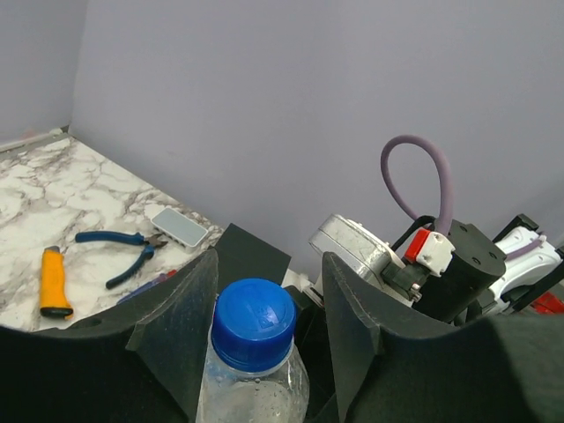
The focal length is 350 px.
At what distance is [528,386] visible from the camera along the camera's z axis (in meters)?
0.030

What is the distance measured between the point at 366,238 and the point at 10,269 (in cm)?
54.8

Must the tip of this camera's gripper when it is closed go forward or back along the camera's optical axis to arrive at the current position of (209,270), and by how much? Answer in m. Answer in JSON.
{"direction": "back", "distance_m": 0.019}

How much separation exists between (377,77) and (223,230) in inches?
17.84

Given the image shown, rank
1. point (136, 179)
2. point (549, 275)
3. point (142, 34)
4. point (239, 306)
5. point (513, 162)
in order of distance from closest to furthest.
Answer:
point (239, 306)
point (549, 275)
point (513, 162)
point (142, 34)
point (136, 179)

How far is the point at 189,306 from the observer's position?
0.343 feet

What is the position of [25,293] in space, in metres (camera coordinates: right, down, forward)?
(-0.367, 0.110, 0.482)

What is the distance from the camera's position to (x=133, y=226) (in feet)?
2.201

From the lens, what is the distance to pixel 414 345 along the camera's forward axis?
4.5 cm

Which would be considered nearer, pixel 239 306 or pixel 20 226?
pixel 239 306

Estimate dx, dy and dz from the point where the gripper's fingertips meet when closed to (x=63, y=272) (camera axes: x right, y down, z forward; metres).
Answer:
(-0.328, 0.067, 0.368)

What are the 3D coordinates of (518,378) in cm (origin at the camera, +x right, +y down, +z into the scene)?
(2.1, 1.5, 3.1)

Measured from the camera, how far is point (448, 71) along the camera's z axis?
579 mm

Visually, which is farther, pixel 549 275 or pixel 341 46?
pixel 341 46

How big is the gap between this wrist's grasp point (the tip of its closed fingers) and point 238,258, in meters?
0.566

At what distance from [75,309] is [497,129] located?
2.437ft

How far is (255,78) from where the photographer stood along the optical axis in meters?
0.666

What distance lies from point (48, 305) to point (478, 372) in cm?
55.8

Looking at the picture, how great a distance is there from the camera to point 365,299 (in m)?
0.091

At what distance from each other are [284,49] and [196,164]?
315 mm

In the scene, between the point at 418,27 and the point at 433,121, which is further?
the point at 433,121

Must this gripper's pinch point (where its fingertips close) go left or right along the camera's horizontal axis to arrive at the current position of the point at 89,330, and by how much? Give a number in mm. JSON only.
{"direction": "left", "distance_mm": 32}

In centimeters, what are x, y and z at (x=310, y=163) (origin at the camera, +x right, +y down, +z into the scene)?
(5.3, -10.8, 71.4)

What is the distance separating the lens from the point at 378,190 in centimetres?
70.3

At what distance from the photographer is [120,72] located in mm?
732

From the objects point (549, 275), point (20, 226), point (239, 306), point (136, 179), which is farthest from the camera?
point (136, 179)

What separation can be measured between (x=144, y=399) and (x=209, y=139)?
2.357 ft
